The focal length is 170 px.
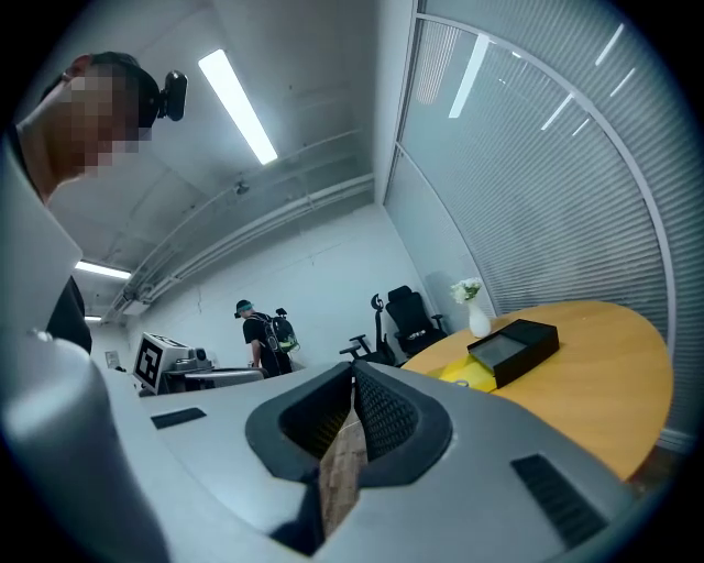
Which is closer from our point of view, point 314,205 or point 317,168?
point 314,205

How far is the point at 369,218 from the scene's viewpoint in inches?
105.56

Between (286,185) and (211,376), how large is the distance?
3.097m

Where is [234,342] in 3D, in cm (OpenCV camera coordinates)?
(-204.5, 106.6, 243.0)

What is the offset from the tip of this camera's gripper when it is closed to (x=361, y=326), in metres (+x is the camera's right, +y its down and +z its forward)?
(0.129, 0.608, 2.282)

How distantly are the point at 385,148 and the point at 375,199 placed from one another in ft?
3.449

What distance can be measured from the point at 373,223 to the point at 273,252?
1.771 m

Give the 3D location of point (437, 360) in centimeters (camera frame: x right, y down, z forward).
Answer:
(40.8, 38.4, 71.2)

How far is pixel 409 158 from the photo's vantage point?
126.8 centimetres

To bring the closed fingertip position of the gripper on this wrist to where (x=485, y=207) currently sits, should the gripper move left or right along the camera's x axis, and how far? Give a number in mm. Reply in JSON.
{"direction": "right", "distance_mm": 820}

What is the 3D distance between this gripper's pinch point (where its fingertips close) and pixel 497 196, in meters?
1.134

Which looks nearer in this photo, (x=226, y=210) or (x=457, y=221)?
(x=457, y=221)

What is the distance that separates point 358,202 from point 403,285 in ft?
5.307

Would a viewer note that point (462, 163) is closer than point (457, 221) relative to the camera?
Yes

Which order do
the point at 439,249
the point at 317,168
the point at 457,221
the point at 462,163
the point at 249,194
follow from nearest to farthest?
1. the point at 462,163
2. the point at 457,221
3. the point at 439,249
4. the point at 249,194
5. the point at 317,168

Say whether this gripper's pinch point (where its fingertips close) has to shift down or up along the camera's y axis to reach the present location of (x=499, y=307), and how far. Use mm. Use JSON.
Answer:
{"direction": "down", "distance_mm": 140}

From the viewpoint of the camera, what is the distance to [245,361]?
2371 millimetres

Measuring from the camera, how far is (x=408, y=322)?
2.227m

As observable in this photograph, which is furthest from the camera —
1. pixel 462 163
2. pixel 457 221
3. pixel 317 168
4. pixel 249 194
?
pixel 317 168

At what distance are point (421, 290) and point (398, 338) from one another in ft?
2.591

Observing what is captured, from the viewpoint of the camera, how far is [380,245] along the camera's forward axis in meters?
2.579

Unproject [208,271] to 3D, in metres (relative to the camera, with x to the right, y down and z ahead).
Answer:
(-2.901, -0.202, 2.719)

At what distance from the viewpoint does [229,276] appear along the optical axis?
2.656 m

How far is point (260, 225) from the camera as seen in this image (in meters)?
2.242

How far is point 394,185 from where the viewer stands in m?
1.830

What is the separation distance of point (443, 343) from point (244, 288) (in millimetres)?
2972

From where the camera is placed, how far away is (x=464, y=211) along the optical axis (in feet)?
3.280
